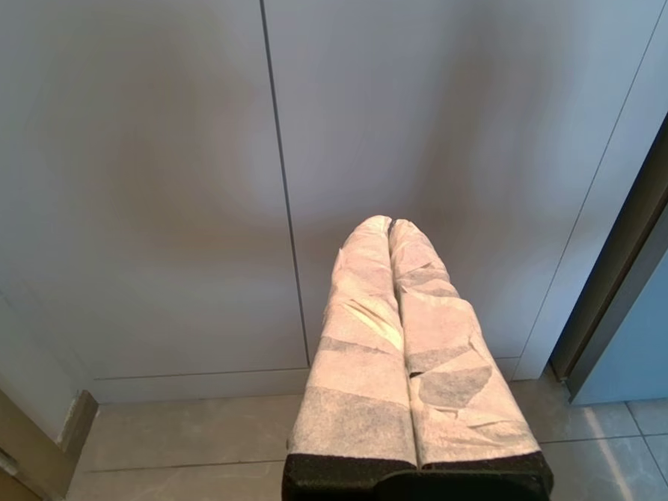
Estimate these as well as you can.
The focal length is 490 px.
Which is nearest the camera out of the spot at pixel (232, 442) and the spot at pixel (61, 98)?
the spot at pixel (61, 98)
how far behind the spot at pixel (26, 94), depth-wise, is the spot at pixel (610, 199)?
approximately 180 millimetres
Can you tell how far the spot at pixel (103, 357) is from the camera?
approximately 993 millimetres
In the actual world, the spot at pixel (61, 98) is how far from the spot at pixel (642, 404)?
approximately 1267 millimetres
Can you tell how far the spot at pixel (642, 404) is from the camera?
approximately 1098 millimetres
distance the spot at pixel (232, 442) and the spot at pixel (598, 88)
approximately 957 millimetres
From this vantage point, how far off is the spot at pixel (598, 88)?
approximately 646 millimetres
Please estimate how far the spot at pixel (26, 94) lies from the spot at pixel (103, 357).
approximately 569 millimetres
